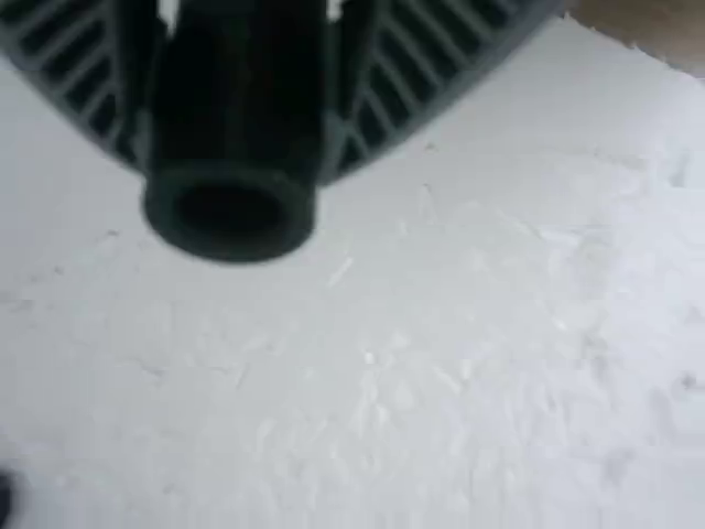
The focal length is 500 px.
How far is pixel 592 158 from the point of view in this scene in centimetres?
25.2

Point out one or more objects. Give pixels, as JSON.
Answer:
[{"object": "black sleeve", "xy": [232, 211]}]

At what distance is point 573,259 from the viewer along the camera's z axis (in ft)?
0.858

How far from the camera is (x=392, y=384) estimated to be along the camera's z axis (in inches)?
10.84

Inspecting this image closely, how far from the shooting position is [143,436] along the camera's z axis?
11.07 inches

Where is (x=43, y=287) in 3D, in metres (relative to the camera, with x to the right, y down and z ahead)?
(-0.161, 0.016, 0.268)

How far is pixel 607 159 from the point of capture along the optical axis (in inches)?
9.91

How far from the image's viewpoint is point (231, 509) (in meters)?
0.287

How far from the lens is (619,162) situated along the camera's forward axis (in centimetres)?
25.2

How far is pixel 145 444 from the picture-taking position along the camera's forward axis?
282mm
